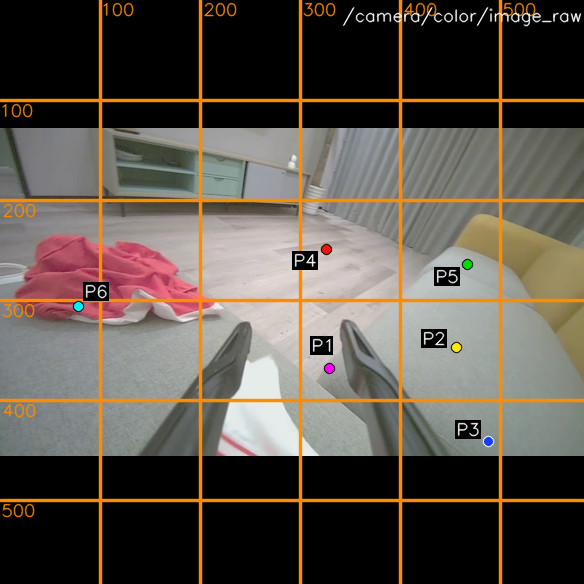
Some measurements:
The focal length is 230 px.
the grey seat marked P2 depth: 0.49m
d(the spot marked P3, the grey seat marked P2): 0.21m
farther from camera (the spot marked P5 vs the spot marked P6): The spot marked P5
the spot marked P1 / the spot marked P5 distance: 1.34m
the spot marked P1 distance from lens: 0.47m
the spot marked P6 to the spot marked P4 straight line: 1.92m
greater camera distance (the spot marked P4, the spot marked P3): The spot marked P4
